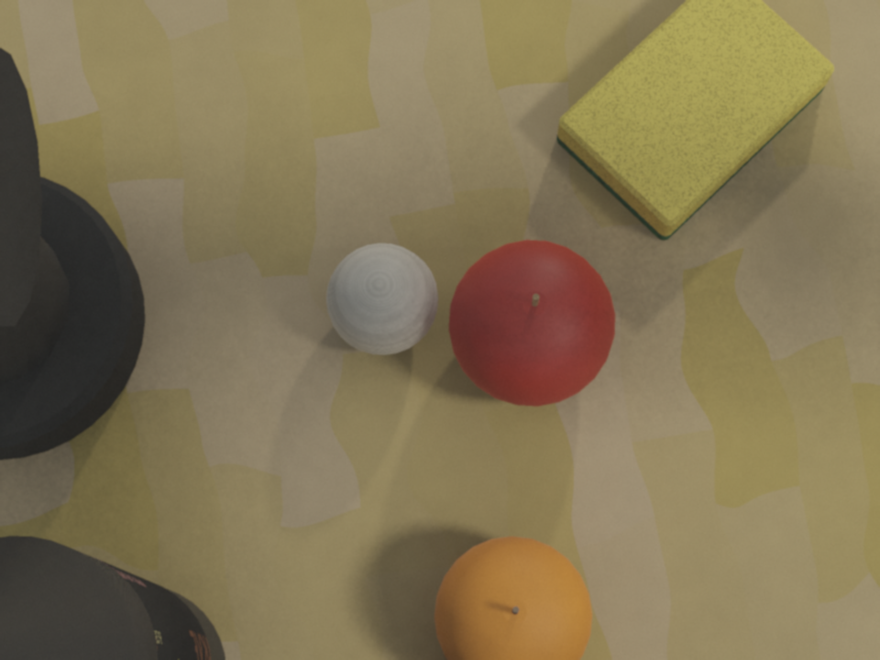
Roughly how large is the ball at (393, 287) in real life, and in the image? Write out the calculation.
Physical size: about 4.7 cm
Endpoints: (343, 338), (421, 260)
Size in the image = sqrt((421 - 343)^2 + (338 - 260)^2) = 110 px
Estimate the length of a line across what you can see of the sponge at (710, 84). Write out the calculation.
Physical size: about 10.9 cm
Endpoints: (604, 187), (780, 18)
Size in the image = sqrt((780 - 604)^2 + (187 - 18)^2) = 244 px
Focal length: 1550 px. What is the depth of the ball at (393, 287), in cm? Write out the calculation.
Depth = focal length * physical size / size in the image = 1550 * 4.7 / 110 = 66.2 cm
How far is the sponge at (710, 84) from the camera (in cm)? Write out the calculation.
Depth = focal length * physical size / size in the image = 1550 * 10.9 / 244 = 69.2 cm
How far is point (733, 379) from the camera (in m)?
0.678
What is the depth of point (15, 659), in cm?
42.1
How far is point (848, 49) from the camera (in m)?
0.714
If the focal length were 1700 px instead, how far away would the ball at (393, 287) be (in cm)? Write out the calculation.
Depth = focal length * physical size / size in the image = 1700 * 4.7 / 110 = 72.6 cm
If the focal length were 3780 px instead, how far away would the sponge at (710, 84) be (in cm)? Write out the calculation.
Depth = focal length * physical size / size in the image = 3780 * 10.9 / 244 = 168.9 cm
